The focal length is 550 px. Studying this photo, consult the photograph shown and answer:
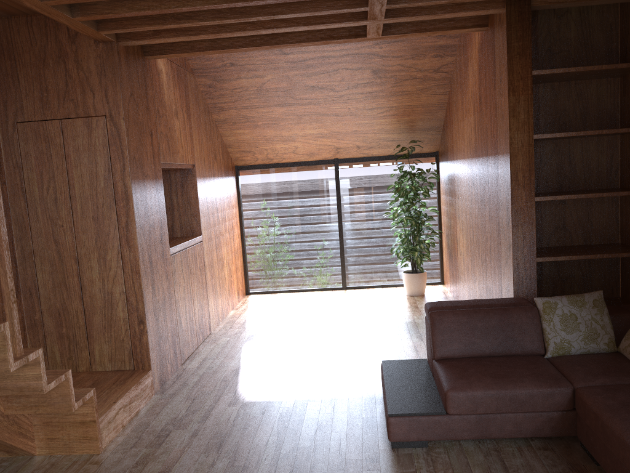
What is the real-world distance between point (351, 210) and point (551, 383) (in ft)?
13.2

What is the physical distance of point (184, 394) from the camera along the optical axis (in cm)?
363

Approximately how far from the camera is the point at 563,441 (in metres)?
2.69

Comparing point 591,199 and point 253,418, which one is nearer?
point 253,418

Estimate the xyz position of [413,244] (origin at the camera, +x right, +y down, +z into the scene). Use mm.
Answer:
(975, 56, 5964)

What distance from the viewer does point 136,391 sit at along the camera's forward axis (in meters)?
3.38

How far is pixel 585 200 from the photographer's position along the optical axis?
3744 mm

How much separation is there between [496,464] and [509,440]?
0.25 metres

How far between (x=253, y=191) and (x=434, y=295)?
2.43 meters

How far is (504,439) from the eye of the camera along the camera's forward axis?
2.76 meters

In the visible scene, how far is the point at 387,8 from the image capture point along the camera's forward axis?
3.08 m

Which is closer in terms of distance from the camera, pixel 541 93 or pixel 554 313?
pixel 554 313

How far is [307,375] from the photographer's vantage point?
3.82 meters

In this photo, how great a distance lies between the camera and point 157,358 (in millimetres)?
3745

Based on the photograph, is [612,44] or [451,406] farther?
[612,44]

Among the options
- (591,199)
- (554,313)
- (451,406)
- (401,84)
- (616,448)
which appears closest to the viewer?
(616,448)

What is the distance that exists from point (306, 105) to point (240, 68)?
2.62ft

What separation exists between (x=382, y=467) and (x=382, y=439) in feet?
0.90

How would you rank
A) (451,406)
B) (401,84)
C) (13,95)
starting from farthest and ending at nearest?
(401,84), (13,95), (451,406)

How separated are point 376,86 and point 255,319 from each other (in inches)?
101

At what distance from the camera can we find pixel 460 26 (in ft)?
12.1

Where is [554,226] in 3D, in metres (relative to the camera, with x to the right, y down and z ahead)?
(1.59, -0.09, 3.78)

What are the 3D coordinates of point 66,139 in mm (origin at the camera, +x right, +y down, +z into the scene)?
(-1643, -639, 3485)
